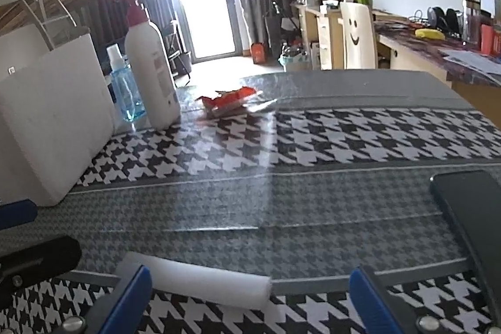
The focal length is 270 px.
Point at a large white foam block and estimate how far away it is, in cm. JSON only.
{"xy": [42, 126], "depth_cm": 22.7}
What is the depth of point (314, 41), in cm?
216.6
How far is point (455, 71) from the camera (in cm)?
41.7
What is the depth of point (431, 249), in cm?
15.3
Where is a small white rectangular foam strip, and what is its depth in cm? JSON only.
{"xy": [201, 281], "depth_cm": 15.3}
